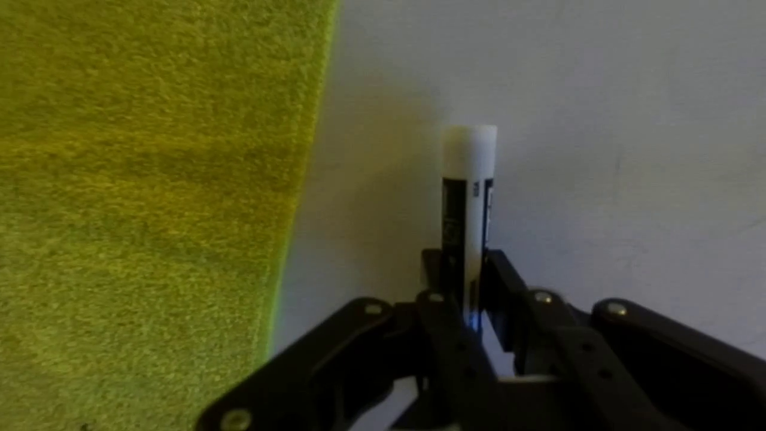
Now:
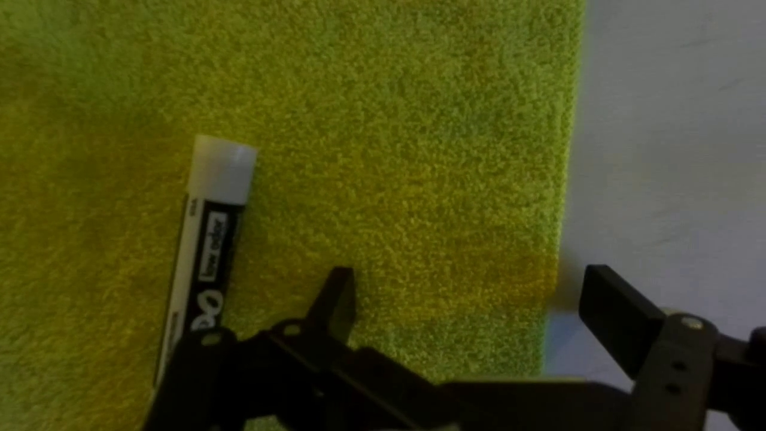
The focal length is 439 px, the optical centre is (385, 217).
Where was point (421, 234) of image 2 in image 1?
[189, 70]
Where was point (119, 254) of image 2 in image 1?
out of view
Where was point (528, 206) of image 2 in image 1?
[289, 61]
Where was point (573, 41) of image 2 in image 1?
out of view
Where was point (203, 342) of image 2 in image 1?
on the gripper
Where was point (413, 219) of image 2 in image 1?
[183, 54]
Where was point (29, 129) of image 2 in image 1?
out of view
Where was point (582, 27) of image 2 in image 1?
out of view
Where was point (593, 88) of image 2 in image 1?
out of view
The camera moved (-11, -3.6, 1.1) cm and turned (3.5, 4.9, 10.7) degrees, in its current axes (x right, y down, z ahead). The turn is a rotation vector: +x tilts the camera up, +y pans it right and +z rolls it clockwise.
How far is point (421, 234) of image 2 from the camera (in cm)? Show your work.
Match in image 1: (189, 70)
Lens distortion: small
With the camera's turn undone = (189, 70) rotated by (-3.5, -4.9, -10.7) degrees = (123, 136)
Shift in x = 123 - 421 = -298 px
Pixels from centre = 123 - 385 = -262 px
Depth = (focal length × move right - pixels from centre × move ahead) / shift = (439 × (-11) - (-262) × 1.1) / (-298) = (-4829 - (-288.2)) / (-298) = -4540.8 / (-298) = 15.2 cm
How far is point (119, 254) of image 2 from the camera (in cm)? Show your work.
Match in image 1: out of view, so can't triangulate
Depth by eye ≈ 14.9 cm
